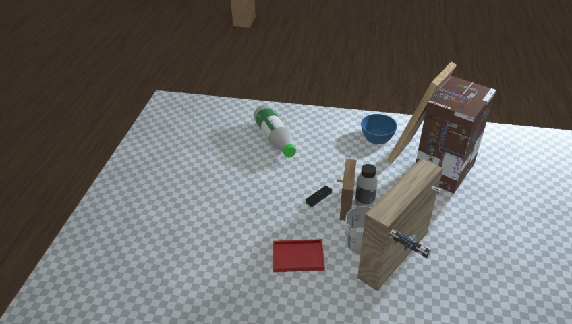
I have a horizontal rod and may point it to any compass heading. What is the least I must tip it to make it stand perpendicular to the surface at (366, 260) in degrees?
0 deg
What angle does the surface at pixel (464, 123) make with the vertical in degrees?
0 deg
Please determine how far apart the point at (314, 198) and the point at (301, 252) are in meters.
0.144 metres
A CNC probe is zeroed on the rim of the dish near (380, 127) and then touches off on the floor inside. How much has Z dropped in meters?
0.036 metres
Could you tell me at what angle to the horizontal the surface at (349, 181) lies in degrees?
1 deg
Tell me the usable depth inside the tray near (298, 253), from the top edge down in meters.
0.008 metres
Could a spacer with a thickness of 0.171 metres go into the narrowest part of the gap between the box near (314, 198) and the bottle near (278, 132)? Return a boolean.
False
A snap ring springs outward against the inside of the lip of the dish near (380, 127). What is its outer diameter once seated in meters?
0.084 metres
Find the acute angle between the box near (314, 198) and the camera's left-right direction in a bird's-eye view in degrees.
43 deg
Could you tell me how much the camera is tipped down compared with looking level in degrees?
41 deg
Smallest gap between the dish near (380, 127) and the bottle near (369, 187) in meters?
0.170 metres
